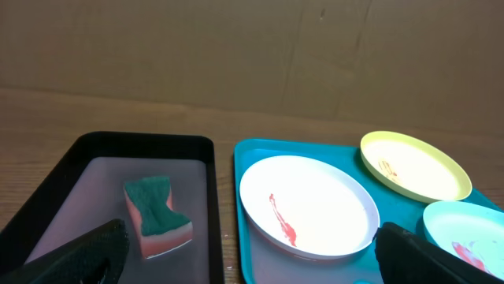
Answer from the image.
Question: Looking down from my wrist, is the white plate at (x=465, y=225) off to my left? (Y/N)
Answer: N

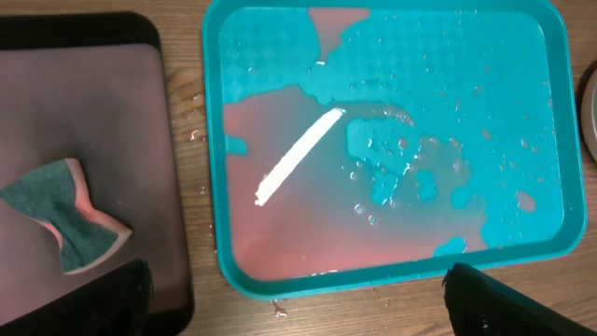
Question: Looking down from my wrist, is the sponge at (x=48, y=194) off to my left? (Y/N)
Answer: Y

